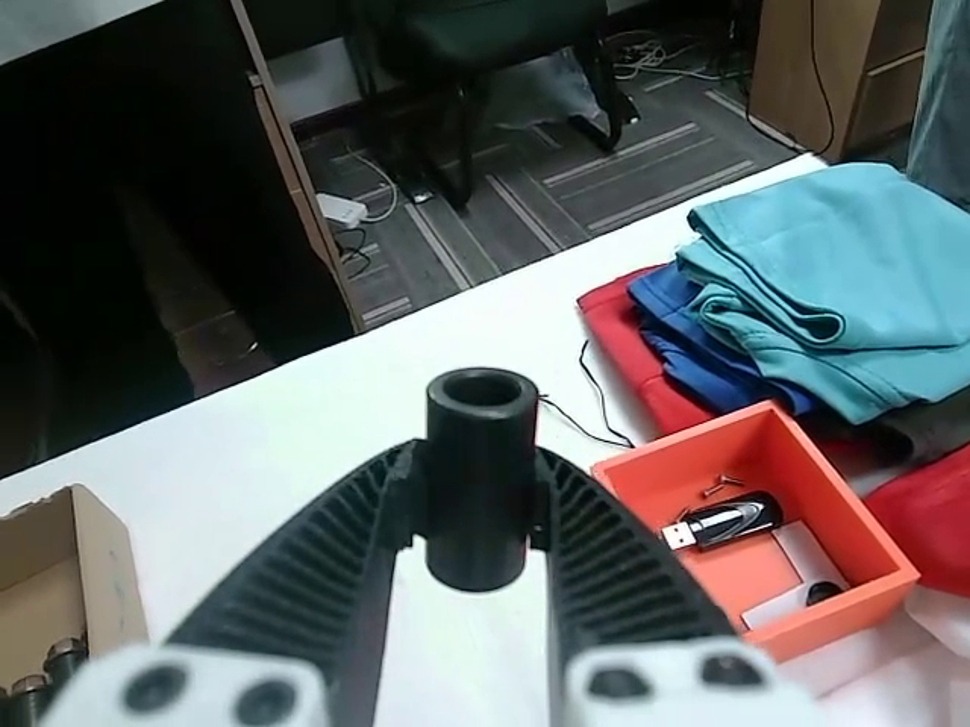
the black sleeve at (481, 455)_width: 2 centimetres
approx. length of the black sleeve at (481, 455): 4 centimetres
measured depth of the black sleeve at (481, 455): 12 centimetres
